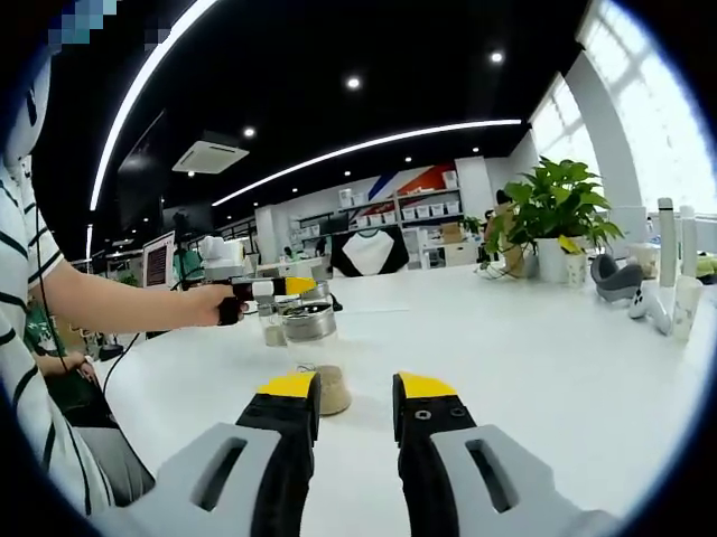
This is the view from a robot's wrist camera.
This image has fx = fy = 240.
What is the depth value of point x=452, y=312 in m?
Around 0.48 m.
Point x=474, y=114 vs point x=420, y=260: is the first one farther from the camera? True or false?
True.
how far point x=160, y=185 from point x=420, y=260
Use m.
Around 2.48 m.
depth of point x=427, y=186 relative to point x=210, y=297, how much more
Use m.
Around 4.64 m.
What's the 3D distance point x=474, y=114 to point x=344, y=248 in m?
Around 3.65 m.
